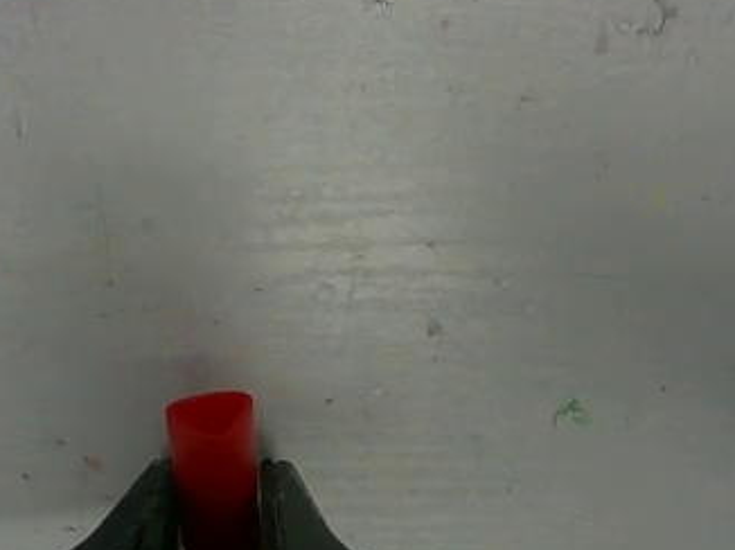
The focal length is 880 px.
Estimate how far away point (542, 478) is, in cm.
16.4
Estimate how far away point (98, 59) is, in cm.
12.0
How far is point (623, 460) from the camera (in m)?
0.165
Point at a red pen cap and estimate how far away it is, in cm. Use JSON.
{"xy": [210, 427], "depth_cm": 12.4}
